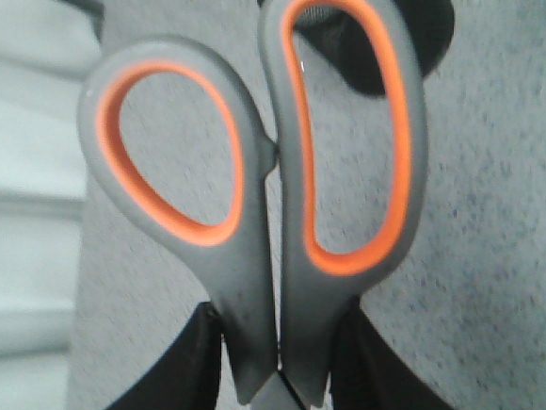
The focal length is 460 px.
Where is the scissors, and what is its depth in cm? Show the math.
Position in the image: (281, 379)
Endpoints: (128, 217), (411, 243)
Apparent span = √((411 - 128)² + (243 - 217)²) = 284 px
Physical span ≈ 6.9 cm
Distance from the camera = focal length · physical span / apparent span = 460 · 6.9 / 284 = 11.2 cm
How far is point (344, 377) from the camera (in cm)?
9.6
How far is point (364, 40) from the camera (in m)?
0.271
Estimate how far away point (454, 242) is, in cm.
27.1
